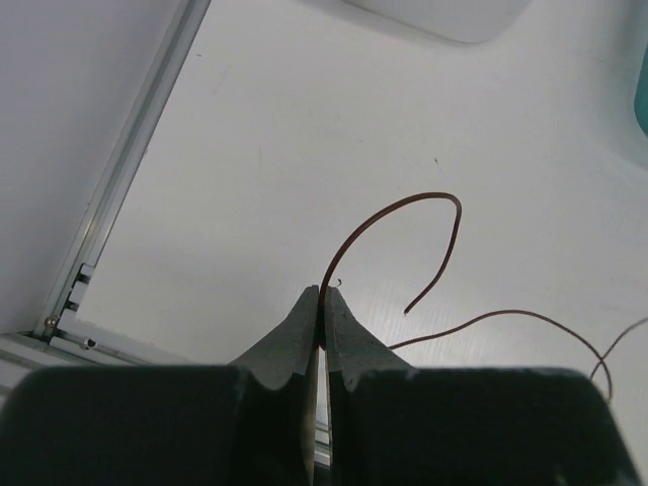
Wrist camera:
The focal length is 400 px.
How far does the surface at (379,192) lie from the point of view of this shot?
41 cm
Checking: how far is the surface at (496,99) from my camera right now?
43 cm
What's the distance from my viewpoint to the surface at (516,54)?
44 cm
Which is closest to the camera between the surface at (306,229) and the surface at (214,414)?
the surface at (214,414)
How far off is the surface at (496,99) from the surface at (244,258)?
32 cm
